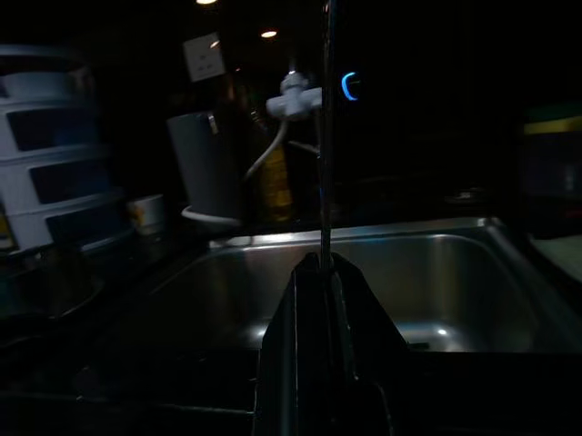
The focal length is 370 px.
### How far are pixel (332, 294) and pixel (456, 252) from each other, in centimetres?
52.9

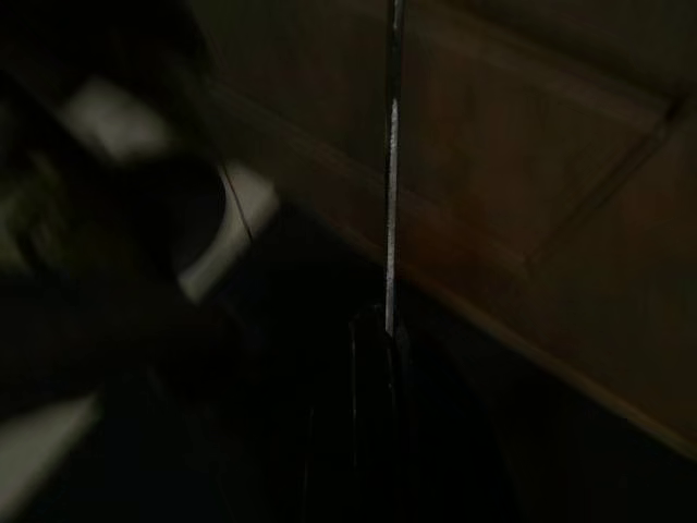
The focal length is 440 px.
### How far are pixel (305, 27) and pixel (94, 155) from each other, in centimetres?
66.6

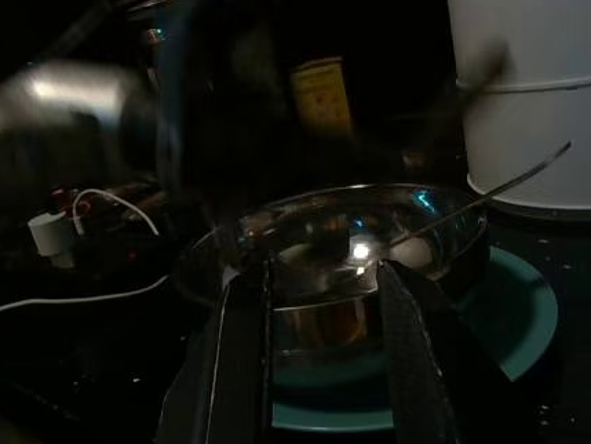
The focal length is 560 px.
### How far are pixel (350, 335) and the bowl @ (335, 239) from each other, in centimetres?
10.7

